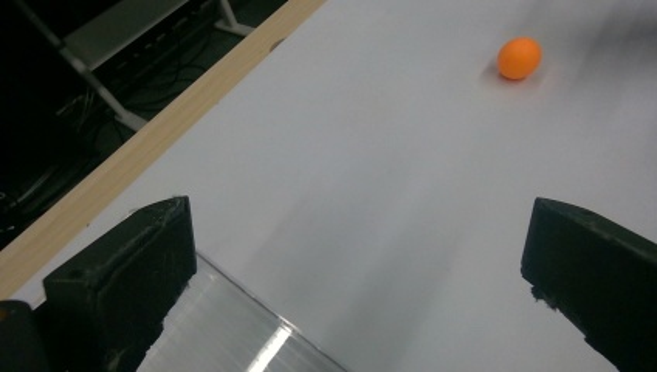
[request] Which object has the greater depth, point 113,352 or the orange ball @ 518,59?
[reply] the orange ball @ 518,59
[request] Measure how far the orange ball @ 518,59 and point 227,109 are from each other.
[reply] 33.1 cm
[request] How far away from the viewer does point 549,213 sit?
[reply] 7.4 cm
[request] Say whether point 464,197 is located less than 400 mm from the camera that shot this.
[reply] yep
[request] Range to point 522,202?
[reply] 28.3 cm
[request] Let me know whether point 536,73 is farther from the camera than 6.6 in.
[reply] yep
